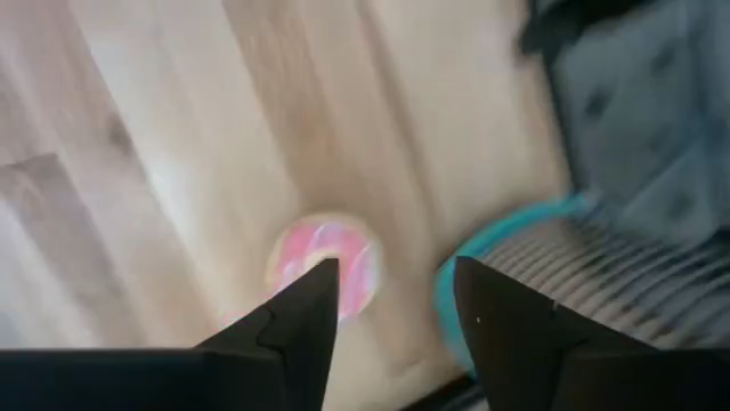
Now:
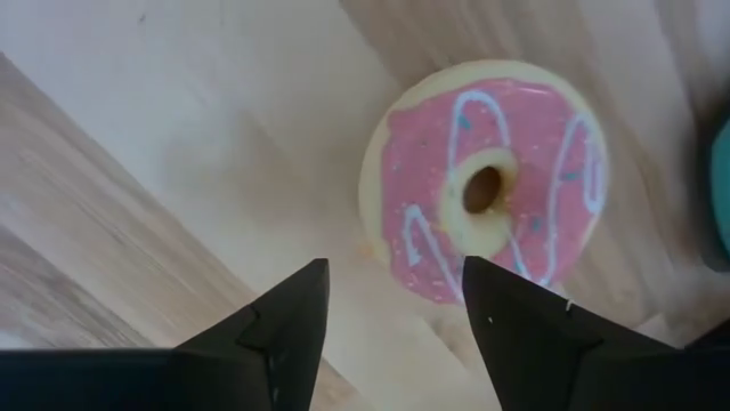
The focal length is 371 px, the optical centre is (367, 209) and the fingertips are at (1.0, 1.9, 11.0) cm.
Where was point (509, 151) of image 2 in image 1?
[336, 251]
